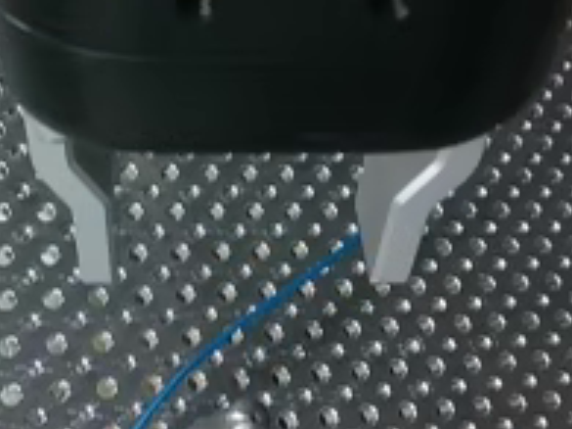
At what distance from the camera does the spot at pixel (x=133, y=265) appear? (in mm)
Somewhere near 390 mm.
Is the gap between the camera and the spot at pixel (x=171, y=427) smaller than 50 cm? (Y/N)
Y
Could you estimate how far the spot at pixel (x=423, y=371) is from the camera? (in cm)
The spot at pixel (x=423, y=371) sits about 43.0 cm away.
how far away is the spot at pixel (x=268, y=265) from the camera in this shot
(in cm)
That's 41.6 cm.
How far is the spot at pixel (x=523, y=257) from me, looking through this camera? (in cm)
It's about 47.9 cm away.
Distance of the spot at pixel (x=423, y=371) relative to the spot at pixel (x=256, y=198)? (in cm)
Just about 11.3 cm.
